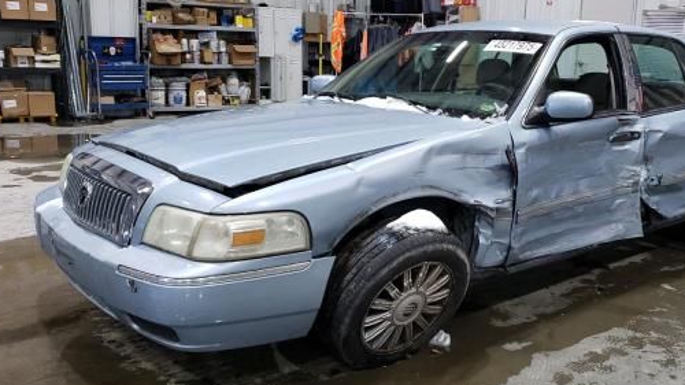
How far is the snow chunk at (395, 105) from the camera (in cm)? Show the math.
Endpoints: (356, 100), (426, 111)
Real size ≈ 35.5 cm
Apparent size = √((426 − 356)² + (111 − 100)²) = 71 px
Focal length ≈ 660 px
Depth = focal length × real size ÷ apparent size = 660 × 35.5 ÷ 71 = 330.0 cm
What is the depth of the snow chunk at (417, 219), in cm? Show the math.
Endpoints: (387, 225), (447, 227)
Real size ≈ 23.9 cm
Apparent size = √((447 − 387)² + (227 − 225)²) = 60 px
Depth = focal length × real size ÷ apparent size = 660 × 23.9 ÷ 60 = 262.9 cm
